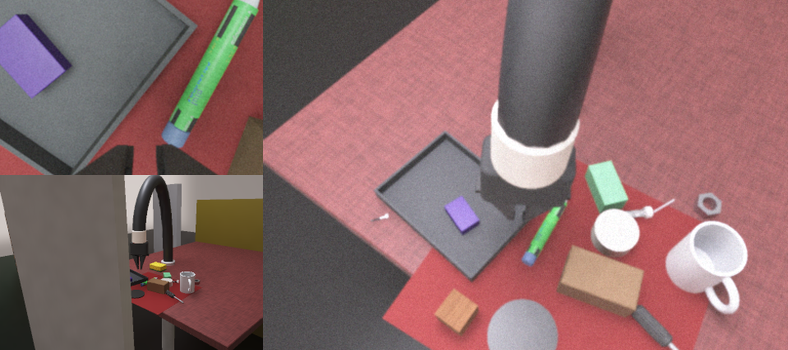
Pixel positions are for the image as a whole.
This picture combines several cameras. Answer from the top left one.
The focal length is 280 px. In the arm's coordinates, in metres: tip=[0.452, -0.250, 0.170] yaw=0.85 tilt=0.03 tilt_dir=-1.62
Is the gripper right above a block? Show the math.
Block: at (26, 54)
Going straight down, the gripper lands at: (147, 93)
Offset right in the image ≈ -0.072 m
Offset up in the image ≈ 0.031 m
Image right, in the arm's axes = (cos(yaw), sin(yaw)) = (cos(0.85), sin(0.85)) = (0.660, 0.751)
Image up, in the arm's axes = (-sin(yaw), cos(yaw)) = (-0.751, 0.660)
Move = offset right · image right + offset up · image up = -0.072 · (0.660, 0.751) + 0.031 · (-0.751, 0.660) = (-0.071, -0.034) m
Target = tip + move = (0.452, -0.250) + (-0.071, -0.034) = (0.381, -0.284) m
Distance to move = √((-0.071)² + (-0.034)²) = 0.079 m
Lined up (within 0.02 m)? 0.079 ≥ 0.02, so no
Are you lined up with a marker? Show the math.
Marker: at (215, 62)
Going straight down, the gripper lands at: (147, 93)
Offset right in the image ≈ 0.042 m
Offset up in the image ≈ 0.025 m
Image right, in the arm's axes = (cos(yaw), sin(yaw)) = (cos(0.85), sin(0.85)) = (0.660, 0.751)
Image up, in the arm's axes = (-sin(yaw), cos(yaw)) = (-0.751, 0.660)
Move = offset right · image right + offset up · image up = 0.042 · (0.660, 0.751) + 0.025 · (-0.751, 0.660) = (0.009, 0.048) m
Target = tip + move = (0.452, -0.250) + (0.009, 0.048) = (0.461, -0.202) m
Distance to move = √(0.009² + 0.048²) = 0.049 m
Lined up (within 0.02 m)? 0.049 ≥ 0.02, so no
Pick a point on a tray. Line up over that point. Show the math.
Tray: at (66, 7)
Going straight down, the gripper lands at: (147, 93)
Offset right in the image ≈ -0.051 m
Offset up in the image ≈ 0.059 m
Image right, in the arm's axes = (cos(yaw), sin(yaw)) = (cos(0.85), sin(0.85)) = (0.660, 0.751)
Image up, in the arm's axes = (-sin(yaw), cos(yaw)) = (-0.751, 0.660)
Move = offset right · image right + offset up · image up = -0.051 · (0.660, 0.751) + 0.059 · (-0.751, 0.660) = (-0.078, 0.001) m
Target = tip + move = (0.452, -0.250) + (-0.078, 0.001) = (0.374, -0.249) m
Distance to move = √((-0.078)² + 0.001²) = 0.078 m
Lined up to begin with (within 0.02 m)? 0.078 ≥ 0.02, so no
